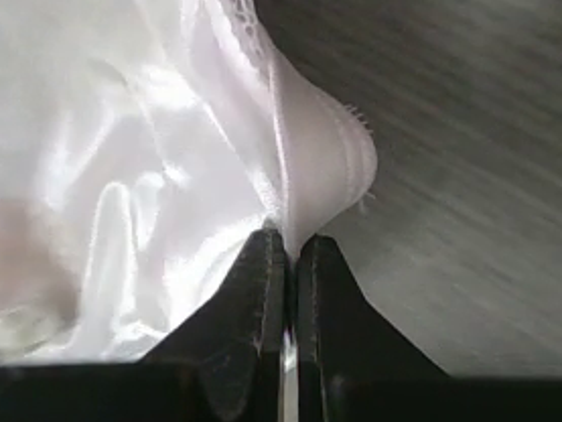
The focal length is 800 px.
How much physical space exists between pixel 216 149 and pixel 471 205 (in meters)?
0.058

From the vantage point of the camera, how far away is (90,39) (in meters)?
0.161

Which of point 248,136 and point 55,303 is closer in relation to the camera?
point 248,136

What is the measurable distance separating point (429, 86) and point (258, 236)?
2.16 inches

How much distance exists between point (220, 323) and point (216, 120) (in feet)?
0.189

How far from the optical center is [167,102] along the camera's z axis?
157 millimetres

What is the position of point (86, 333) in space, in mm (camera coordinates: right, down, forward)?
(-45, 28, 189)

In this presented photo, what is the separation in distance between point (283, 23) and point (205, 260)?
0.196 ft

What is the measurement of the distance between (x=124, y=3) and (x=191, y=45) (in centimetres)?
1.8

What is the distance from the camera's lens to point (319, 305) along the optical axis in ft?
0.341

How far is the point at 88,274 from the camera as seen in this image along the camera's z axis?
0.608ft

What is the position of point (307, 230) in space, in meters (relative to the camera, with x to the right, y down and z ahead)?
(0.005, 0.003, 0.140)

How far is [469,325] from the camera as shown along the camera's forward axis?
0.596 feet

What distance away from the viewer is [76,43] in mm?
163

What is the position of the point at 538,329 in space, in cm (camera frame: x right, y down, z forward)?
(5.6, 2.5, 17.2)

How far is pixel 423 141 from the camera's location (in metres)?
0.172

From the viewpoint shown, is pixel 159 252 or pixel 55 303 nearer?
pixel 159 252

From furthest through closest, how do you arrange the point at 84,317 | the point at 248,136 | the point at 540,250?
the point at 84,317 > the point at 540,250 > the point at 248,136

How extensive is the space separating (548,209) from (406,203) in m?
0.033

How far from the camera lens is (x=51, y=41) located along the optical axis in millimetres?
165

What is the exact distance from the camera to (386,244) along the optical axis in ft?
0.617

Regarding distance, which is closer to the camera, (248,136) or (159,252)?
(248,136)

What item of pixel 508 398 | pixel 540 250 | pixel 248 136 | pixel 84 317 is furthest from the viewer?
pixel 84 317
